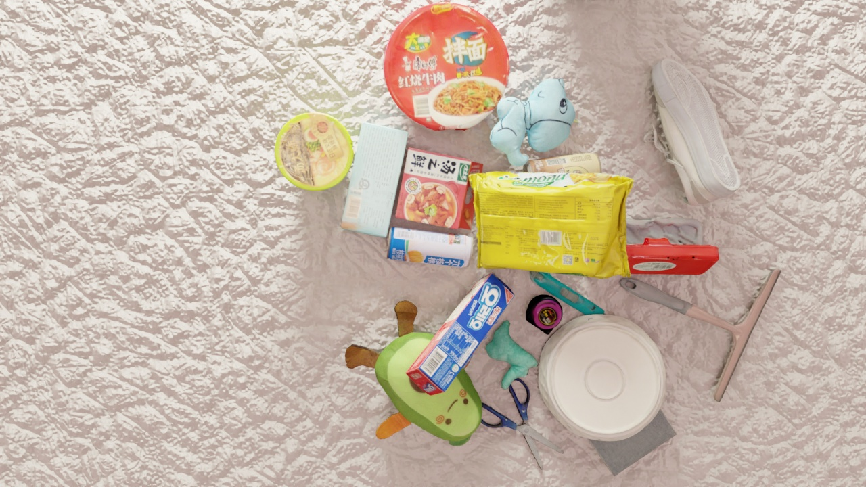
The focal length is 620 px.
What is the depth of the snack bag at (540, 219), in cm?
93.8
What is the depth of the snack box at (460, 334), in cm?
95.8
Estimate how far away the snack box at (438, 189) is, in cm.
99.3
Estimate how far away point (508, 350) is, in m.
1.009
